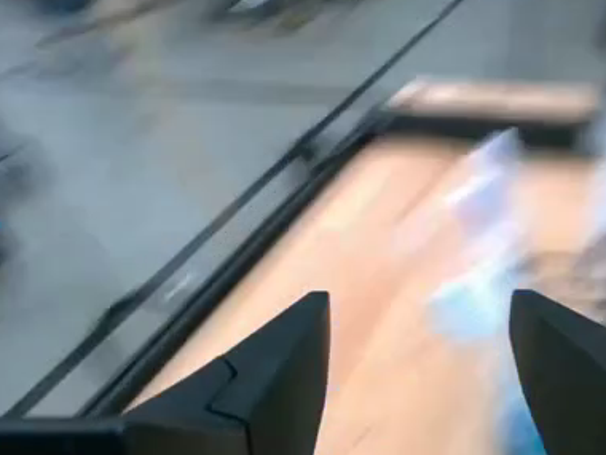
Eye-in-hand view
> I'd like to know how much farther the spot at pixel [8, 406] is than the spot at pixel [460, 358] from where the camera is. Report lengths in metres.
1.23 meters
> Need depth of the spot at pixel [381, 77] from the camera. Report lengths in metres.
2.97 meters
> Quick one: depth of the spot at pixel [247, 109]? Report lengths in metres.
3.04 meters
